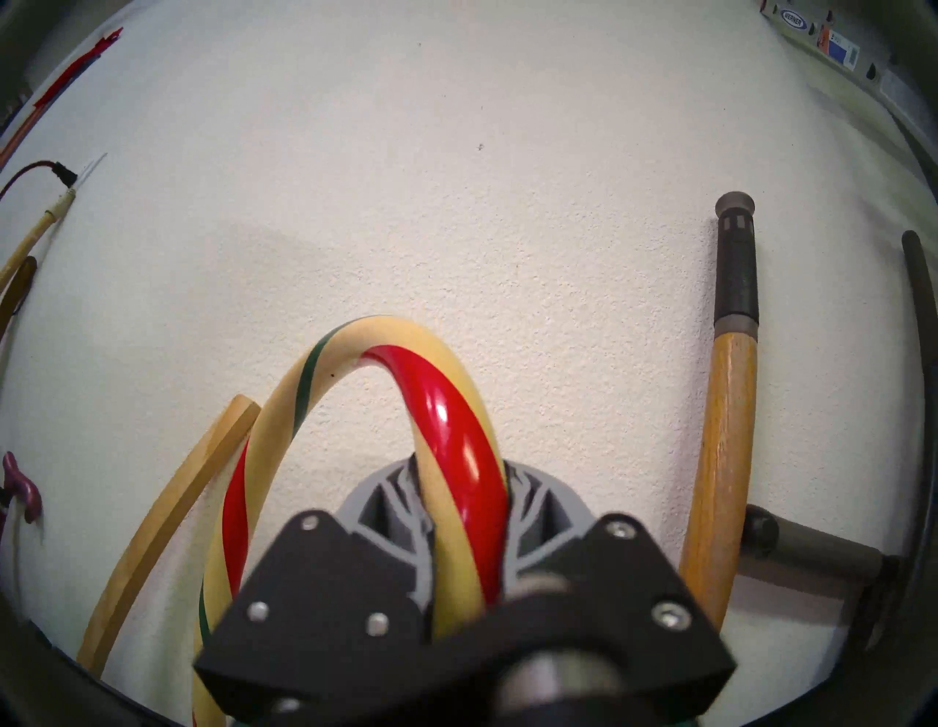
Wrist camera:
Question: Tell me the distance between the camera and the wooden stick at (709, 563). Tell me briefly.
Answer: 18.2 centimeters or so.

